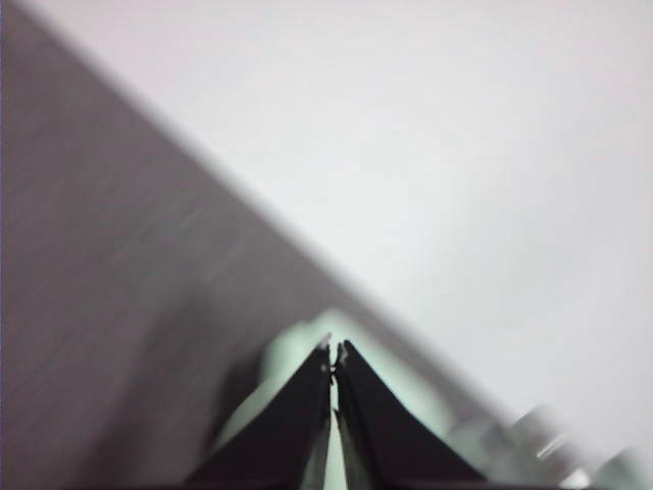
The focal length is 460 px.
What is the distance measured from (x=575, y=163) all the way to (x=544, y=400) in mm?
504

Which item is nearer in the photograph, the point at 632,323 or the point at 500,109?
the point at 500,109

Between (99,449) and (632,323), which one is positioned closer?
(99,449)

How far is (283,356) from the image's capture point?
0.320 m

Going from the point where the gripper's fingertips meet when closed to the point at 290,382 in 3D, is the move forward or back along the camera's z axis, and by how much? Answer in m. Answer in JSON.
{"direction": "back", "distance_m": 0.026}

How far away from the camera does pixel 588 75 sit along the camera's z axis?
70.3cm

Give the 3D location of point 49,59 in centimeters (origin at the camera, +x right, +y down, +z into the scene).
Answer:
(-35.2, -23.0, 57.4)

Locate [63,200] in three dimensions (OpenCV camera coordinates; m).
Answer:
(-0.232, -0.039, 0.399)

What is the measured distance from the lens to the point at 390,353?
75.3 cm

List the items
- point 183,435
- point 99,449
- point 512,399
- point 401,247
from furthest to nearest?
point 512,399 > point 401,247 > point 183,435 > point 99,449

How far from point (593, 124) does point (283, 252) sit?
0.528 m

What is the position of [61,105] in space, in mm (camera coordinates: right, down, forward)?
(-304, -156, 520)

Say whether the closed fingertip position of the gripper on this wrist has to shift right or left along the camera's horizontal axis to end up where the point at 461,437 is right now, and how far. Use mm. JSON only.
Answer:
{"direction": "right", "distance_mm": 98}

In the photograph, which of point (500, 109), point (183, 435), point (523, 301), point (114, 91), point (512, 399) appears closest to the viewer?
point (183, 435)

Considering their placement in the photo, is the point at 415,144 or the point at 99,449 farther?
the point at 415,144

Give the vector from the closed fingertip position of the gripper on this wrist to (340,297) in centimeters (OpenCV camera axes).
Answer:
(0.9, 5.6, 63.6)

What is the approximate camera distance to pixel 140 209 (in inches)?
19.09

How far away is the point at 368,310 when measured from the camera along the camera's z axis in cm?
83.2

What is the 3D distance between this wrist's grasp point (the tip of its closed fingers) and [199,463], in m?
0.235

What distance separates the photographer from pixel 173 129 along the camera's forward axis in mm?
685

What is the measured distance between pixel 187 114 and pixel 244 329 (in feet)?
1.205

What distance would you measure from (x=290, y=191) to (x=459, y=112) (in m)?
0.288

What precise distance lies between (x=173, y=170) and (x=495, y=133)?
0.484m

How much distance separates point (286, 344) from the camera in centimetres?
33.1

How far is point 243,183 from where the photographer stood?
726 millimetres

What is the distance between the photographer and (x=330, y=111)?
0.692 metres
